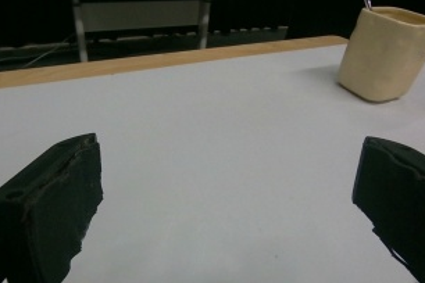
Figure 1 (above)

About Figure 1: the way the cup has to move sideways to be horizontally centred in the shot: left.
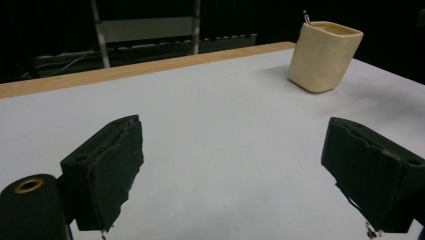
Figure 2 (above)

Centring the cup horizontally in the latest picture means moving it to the left.
